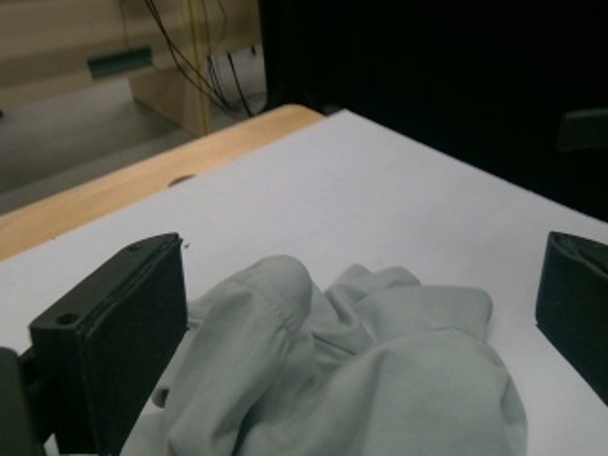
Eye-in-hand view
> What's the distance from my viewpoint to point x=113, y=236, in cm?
38 centimetres.
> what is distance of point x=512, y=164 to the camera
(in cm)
76 centimetres.
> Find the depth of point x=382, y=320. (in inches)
11 inches.
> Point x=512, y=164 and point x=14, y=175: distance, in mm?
1517 millimetres.
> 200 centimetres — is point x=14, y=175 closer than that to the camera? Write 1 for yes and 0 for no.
1
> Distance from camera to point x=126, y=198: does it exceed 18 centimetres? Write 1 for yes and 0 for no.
1
